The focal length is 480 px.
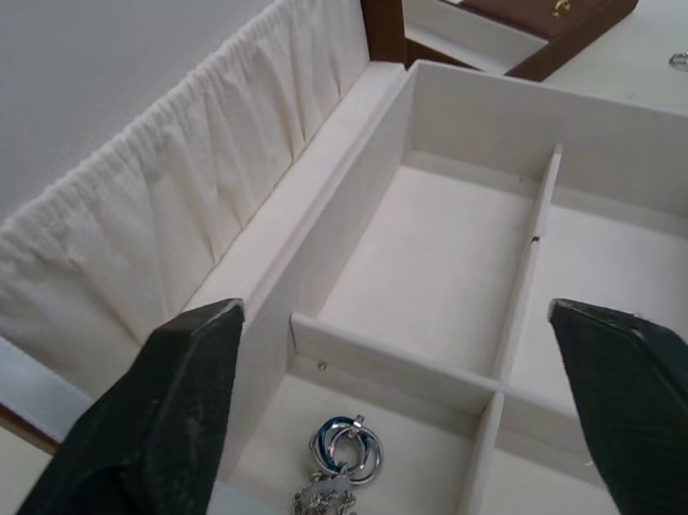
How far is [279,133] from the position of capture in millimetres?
183

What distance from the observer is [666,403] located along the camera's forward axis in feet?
0.214

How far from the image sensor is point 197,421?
0.073 m

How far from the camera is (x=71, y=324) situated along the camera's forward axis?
11.9cm

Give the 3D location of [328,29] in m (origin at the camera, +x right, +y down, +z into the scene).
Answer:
(-0.006, -0.096, 0.206)

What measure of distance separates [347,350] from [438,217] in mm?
97

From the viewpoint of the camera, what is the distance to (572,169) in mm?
234

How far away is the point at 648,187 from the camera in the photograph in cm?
22.4

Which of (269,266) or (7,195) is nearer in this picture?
(7,195)

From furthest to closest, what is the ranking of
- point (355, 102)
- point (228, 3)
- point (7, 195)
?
1. point (355, 102)
2. point (228, 3)
3. point (7, 195)

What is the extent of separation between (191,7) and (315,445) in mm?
147

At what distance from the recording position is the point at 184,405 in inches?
2.73

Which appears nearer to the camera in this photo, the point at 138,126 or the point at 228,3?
the point at 138,126

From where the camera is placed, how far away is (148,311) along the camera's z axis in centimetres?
13.9

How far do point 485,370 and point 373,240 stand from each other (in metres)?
0.081

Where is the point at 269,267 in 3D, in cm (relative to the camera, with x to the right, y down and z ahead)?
(-2.6, 0.3, 17.0)

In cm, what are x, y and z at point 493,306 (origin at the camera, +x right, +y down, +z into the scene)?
(6.4, 2.1, 20.4)

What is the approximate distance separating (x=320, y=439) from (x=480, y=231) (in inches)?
4.90

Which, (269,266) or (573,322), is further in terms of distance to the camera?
(269,266)

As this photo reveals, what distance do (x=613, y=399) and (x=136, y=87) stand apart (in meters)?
0.133

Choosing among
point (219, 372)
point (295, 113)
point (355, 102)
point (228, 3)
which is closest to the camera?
point (219, 372)

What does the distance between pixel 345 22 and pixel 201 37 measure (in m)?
0.091

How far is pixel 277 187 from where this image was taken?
0.625 ft
